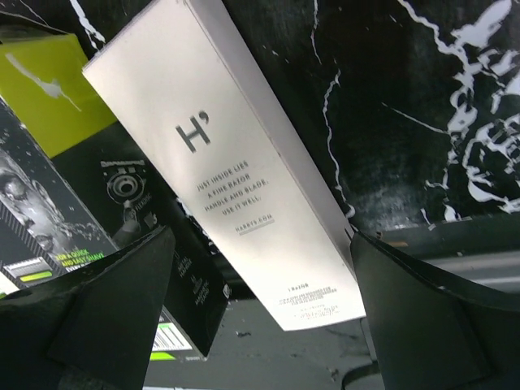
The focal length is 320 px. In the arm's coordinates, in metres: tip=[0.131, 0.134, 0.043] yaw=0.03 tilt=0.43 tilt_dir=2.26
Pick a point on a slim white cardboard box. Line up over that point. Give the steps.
Slim white cardboard box: pixel (179, 77)
Spot straight below the gripper: (259, 239)
Offset right in the image ≈ -0.031 m
Offset up in the image ≈ 0.071 m
Image right, in the arm's axes = (cos(yaw), sin(yaw)) = (cos(0.03), sin(0.03)) = (1.000, 0.030)
Image up, in the arm's axes = (-sin(yaw), cos(yaw)) = (-0.030, 1.000)
Move = offset right × image right + offset up × image up = -0.031 × (1.000, 0.030) + 0.071 × (-0.030, 1.000) = (-0.033, 0.070) m
New position = tip + move = (0.131, 0.134) + (-0.033, 0.070) = (0.098, 0.204) m
Length of the move = √((-0.033)² + 0.070²) = 0.077 m
Already lined up (within 0.02 m)? 0.077 ≥ 0.02, so no
